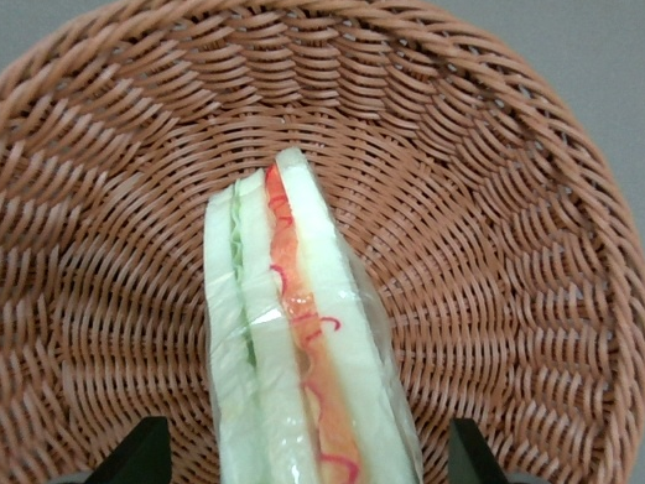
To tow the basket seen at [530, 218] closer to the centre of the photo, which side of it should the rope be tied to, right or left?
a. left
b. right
a.
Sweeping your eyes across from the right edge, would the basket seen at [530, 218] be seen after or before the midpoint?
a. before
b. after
a.
